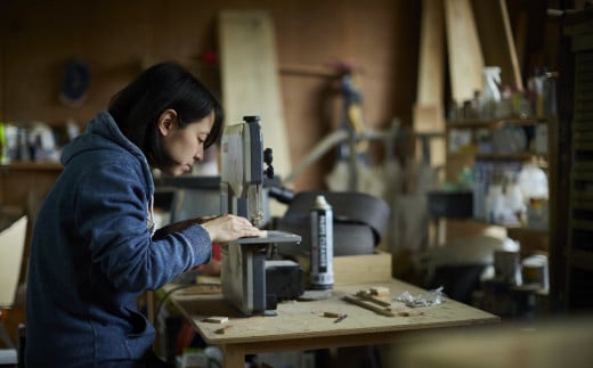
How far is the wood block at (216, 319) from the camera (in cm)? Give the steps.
Edge pixels: (204, 319), (228, 320)
Physical size ~ 6.9 cm
Size in the image = sqrt((228 - 204)**2 + (320 - 319)**2) = 24 px
Focal length ~ 820 px
Distance = focal length * physical size / size in the image = 820 * 6.9 / 24 = 235.8 cm
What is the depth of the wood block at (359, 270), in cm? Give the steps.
Edge pixels: (334, 270), (392, 265)
Physical size ~ 20.9 cm
Size in the image = sqrt((392 - 334)**2 + (270 - 265)**2) = 58 px
Distance = focal length * physical size / size in the image = 820 * 20.9 / 58 = 295.5 cm
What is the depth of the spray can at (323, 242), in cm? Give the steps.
Edge pixels: (321, 194), (321, 289)
Physical size ~ 32.0 cm
Size in the image = 289 - 194 = 95 px
Distance = focal length * physical size / size in the image = 820 * 32.0 / 95 = 276.2 cm
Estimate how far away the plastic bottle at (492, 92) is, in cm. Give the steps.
Edge pixels: (492, 66), (491, 118)
Physical size ~ 29.7 cm
Size in the image = sqrt((492 - 491)**2 + (118 - 66)**2) = 52 px
Distance = focal length * physical size / size in the image = 820 * 29.7 / 52 = 468.3 cm
